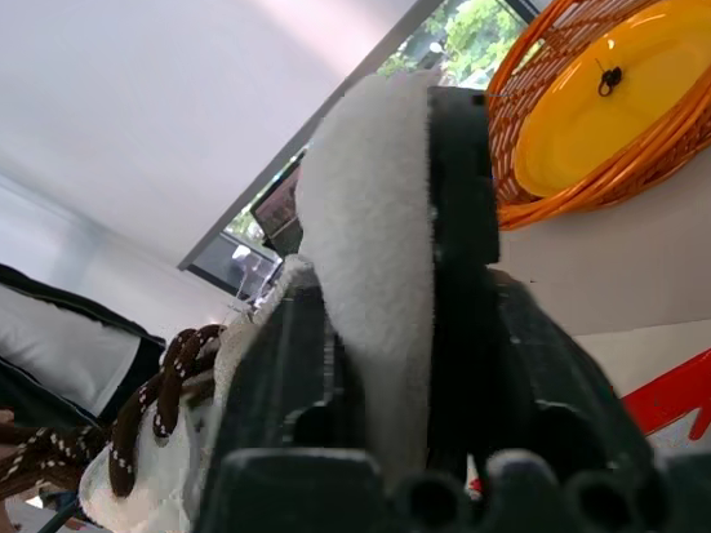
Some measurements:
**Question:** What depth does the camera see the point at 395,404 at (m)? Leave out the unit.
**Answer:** 0.07

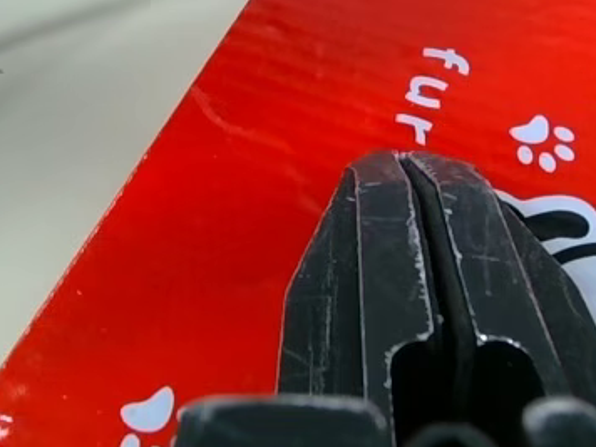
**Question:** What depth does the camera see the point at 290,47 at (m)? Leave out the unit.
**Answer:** 0.14

